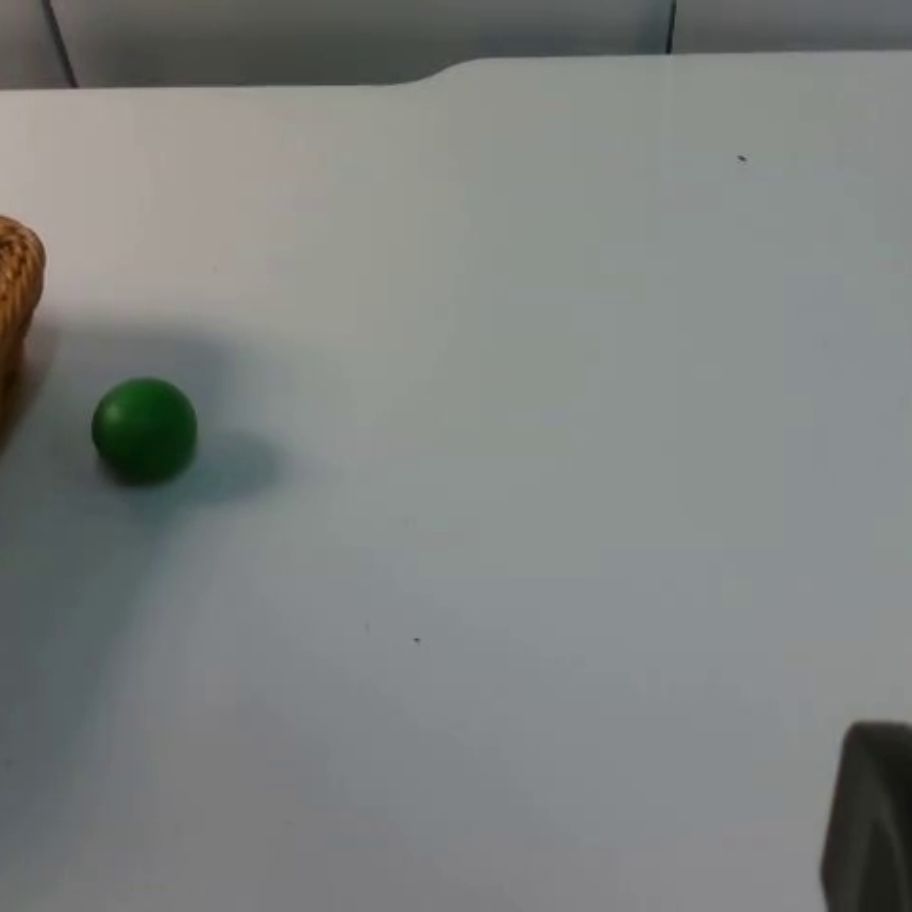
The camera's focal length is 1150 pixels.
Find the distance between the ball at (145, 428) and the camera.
48.0 centimeters.
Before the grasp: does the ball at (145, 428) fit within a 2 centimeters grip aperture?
Nope.
